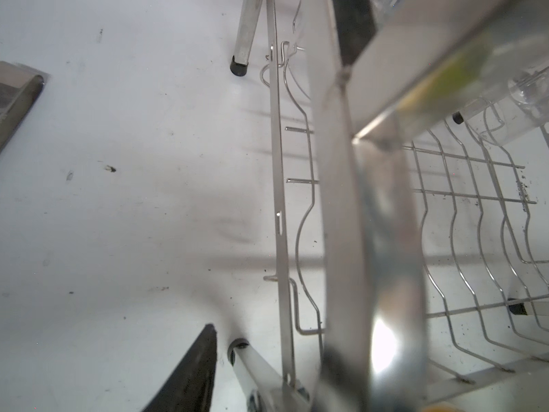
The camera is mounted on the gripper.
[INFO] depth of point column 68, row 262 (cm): 14.2
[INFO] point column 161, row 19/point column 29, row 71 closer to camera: point column 29, row 71
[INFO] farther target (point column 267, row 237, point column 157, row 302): point column 267, row 237
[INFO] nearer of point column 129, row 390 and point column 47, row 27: point column 129, row 390
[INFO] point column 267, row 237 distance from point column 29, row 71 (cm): 19.6
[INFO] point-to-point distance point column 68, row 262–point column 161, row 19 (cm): 20.4
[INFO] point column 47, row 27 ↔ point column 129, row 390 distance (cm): 24.8
